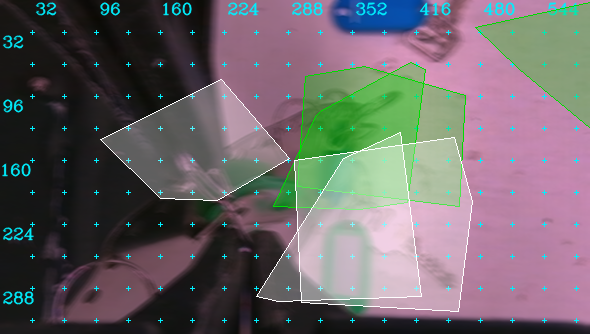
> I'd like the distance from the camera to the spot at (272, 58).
Somewhere near 267mm.
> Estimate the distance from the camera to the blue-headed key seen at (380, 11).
Roughly 263mm from the viewpoint.
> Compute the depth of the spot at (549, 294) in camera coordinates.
About 246mm.
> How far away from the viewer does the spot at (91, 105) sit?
Approximately 267mm.
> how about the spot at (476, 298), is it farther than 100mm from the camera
yep
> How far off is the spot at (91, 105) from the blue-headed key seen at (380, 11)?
roughly 163mm
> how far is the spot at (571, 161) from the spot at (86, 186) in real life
Roughly 249mm.
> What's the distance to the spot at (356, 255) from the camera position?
251mm.
